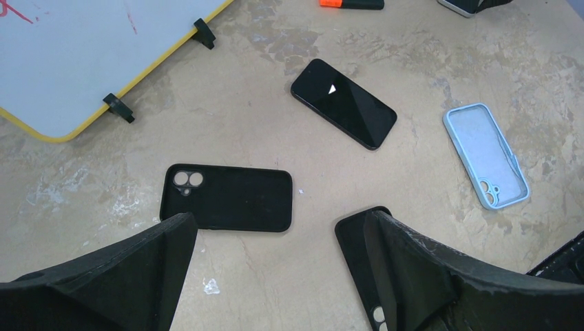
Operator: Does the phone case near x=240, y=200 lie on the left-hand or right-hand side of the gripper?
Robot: That's left.
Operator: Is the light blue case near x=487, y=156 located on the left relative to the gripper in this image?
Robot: No.
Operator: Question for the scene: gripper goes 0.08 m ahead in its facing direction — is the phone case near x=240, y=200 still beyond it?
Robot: Yes.
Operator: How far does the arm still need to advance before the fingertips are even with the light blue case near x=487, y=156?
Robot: About 0.216 m along the axis.
